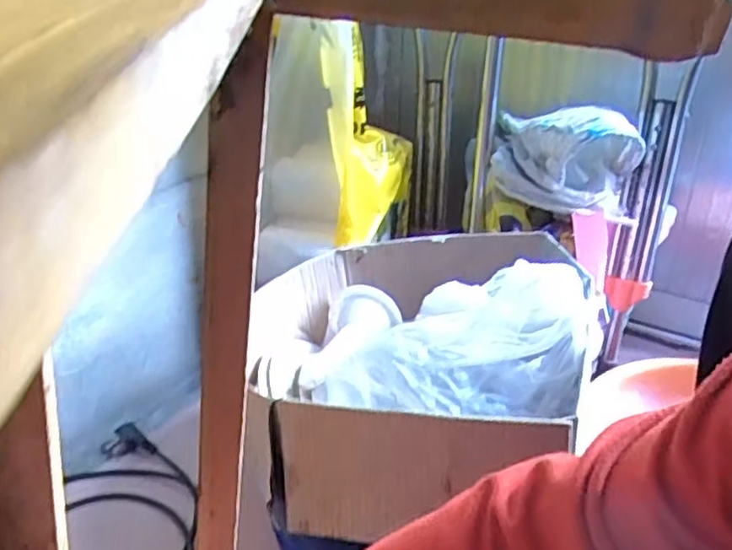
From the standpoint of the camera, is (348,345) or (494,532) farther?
(348,345)

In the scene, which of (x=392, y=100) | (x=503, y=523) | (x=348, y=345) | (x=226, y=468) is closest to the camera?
(x=503, y=523)

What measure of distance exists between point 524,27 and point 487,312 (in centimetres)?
40.1

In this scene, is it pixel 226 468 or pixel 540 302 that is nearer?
pixel 226 468

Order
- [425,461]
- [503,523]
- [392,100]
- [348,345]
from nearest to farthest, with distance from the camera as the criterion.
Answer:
[503,523] < [425,461] < [348,345] < [392,100]

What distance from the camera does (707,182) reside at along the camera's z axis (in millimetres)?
1019

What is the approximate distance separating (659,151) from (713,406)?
2.380 ft

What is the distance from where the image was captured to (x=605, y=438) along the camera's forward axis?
310 mm

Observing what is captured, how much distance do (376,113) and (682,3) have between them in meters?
1.018

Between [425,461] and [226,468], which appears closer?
[226,468]

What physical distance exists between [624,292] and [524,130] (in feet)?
0.908

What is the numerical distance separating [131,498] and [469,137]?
772 mm

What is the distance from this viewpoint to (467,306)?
69.7 cm

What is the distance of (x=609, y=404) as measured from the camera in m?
0.822

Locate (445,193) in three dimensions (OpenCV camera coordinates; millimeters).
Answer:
(145, -148, 1210)

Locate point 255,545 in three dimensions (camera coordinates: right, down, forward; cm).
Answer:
(-11.9, 29.0, 71.2)

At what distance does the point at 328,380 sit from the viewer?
718 millimetres

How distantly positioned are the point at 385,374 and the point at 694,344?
69.1 centimetres

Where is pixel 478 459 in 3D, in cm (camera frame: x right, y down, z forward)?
(9.1, 14.8, 53.5)

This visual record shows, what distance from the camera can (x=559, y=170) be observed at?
2.877ft

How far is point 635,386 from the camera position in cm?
83.9

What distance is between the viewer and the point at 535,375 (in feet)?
2.141

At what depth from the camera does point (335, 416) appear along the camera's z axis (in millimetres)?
562
